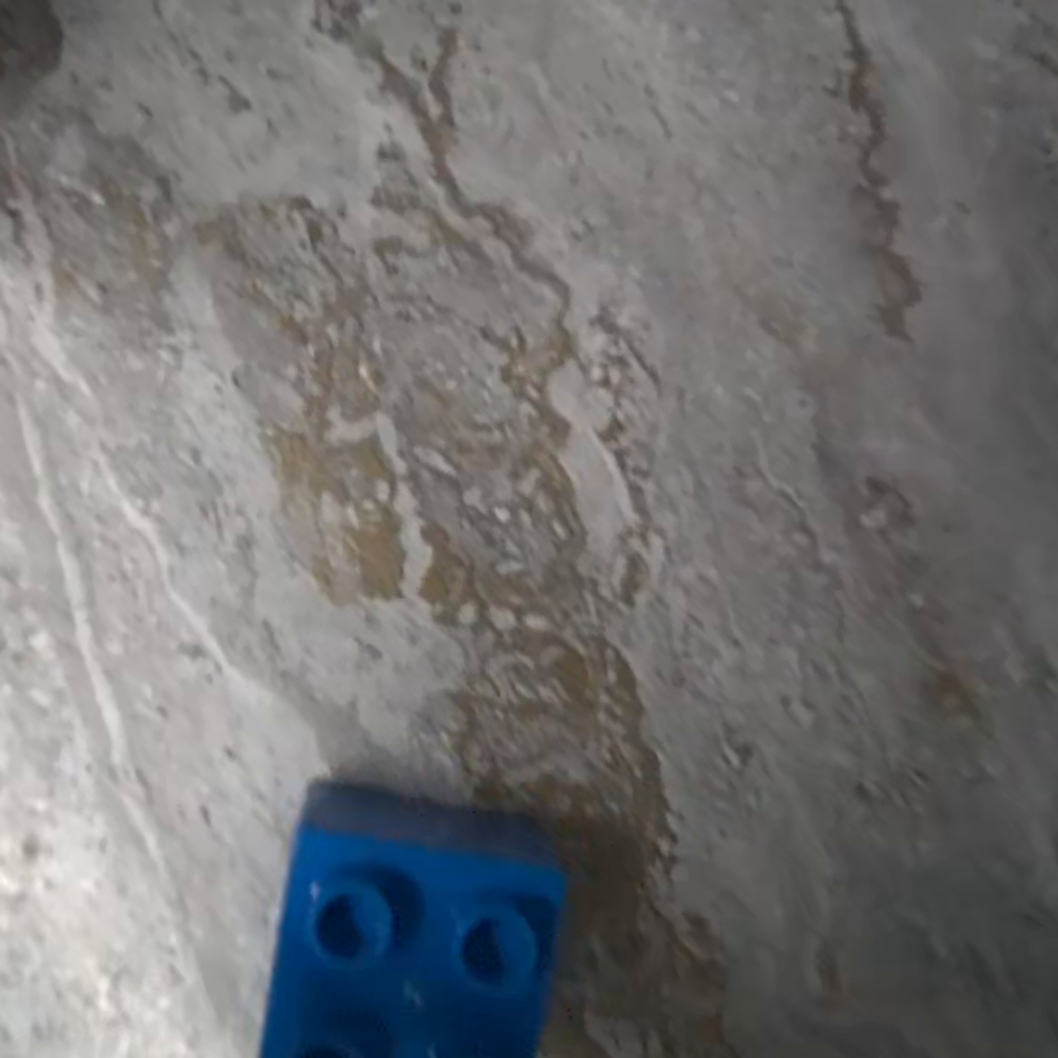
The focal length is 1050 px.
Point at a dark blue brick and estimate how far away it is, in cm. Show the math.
Pixel: (429, 896)
Edges: (277, 942), (549, 987)
Size in the image = √((549 − 277)² + (987 − 942)²) = 276 px
Actual size ≈ 3.1 cm
Depth = focal length × actual size ÷ size in the image = 1050 × 3.1 ÷ 276 = 11.8 cm
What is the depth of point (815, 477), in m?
0.140
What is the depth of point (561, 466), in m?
0.138
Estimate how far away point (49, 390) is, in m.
0.134
